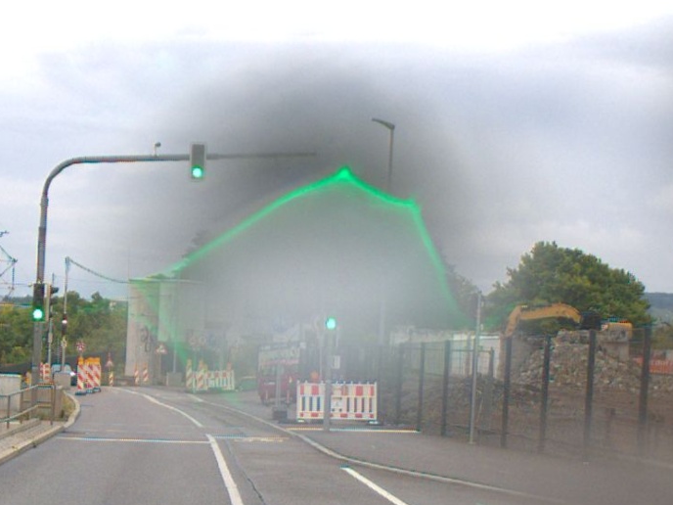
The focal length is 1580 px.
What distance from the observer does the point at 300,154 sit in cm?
4236

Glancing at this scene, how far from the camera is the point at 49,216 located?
133 feet

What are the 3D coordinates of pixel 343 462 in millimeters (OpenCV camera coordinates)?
(109, 3163, 25060)

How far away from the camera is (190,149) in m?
41.4

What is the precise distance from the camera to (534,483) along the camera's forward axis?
20157mm

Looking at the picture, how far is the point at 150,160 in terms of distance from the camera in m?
41.4

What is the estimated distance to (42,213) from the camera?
4060 cm

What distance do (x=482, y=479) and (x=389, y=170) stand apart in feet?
80.8

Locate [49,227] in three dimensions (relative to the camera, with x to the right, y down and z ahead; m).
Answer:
(-7.48, -0.64, 40.89)

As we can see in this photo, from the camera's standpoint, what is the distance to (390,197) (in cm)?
4508

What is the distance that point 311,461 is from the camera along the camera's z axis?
25014 mm

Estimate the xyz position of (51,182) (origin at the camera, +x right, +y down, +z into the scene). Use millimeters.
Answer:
(-7432, -1762, 40888)

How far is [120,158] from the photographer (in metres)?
41.2
